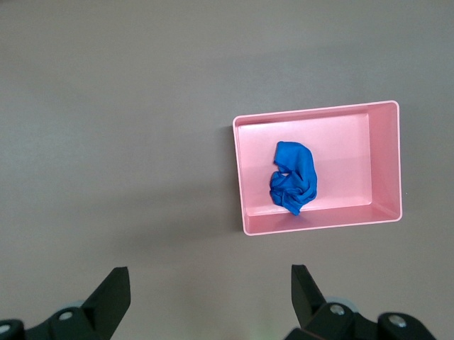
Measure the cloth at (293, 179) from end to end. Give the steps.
Physical size ~ 16.0 cm
Edges: (291, 212), (296, 142)
Size in the image = sqrt((296 - 291)**2 + (212 - 142)**2) = 70 px
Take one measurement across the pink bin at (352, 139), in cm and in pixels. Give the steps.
Physical size ~ 33.6 cm
Edges: (238, 176), (399, 160)
Size in the image = sqrt((399 - 238)**2 + (176 - 160)**2) = 162 px
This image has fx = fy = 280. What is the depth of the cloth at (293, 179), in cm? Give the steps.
Depth = focal length * physical size / size in the image = 280 * 16.0 / 70 = 64.0 cm
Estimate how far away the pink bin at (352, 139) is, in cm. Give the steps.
Depth = focal length * physical size / size in the image = 280 * 33.6 / 162 = 58.1 cm
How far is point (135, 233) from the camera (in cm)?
66.6
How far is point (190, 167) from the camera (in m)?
0.642
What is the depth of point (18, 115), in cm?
63.5
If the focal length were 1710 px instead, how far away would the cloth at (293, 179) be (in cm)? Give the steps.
Depth = focal length * physical size / size in the image = 1710 * 16.0 / 70 = 390.9 cm
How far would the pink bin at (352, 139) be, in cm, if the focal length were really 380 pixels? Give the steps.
Depth = focal length * physical size / size in the image = 380 * 33.6 / 162 = 78.8 cm
